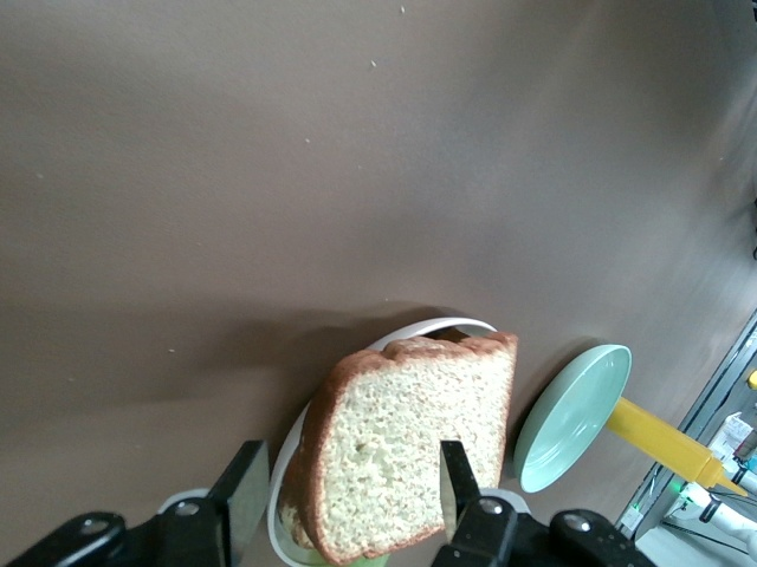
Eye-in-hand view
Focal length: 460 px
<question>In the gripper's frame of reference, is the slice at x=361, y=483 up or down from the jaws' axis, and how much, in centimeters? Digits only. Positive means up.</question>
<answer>-3.5</answer>
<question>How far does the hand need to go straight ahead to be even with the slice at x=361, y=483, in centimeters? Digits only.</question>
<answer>5.1</answer>
